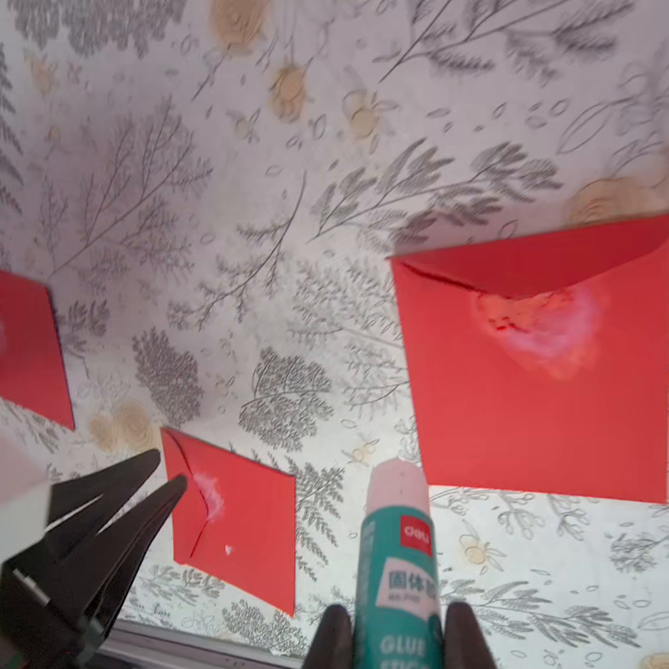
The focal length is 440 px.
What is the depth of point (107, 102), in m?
0.242
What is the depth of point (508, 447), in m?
0.218
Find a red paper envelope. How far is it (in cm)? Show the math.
Position in the image: (535, 319)
Opposite edges: (526, 490), (533, 236)
Size in pixels = sqrt((533 - 526)^2 + (490 - 236)^2) = 254 px
True size: about 11.5 cm
Distance = focal length * true size / size in pixels = 440 * 11.5 / 254 = 19.9 cm
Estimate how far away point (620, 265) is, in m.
0.173
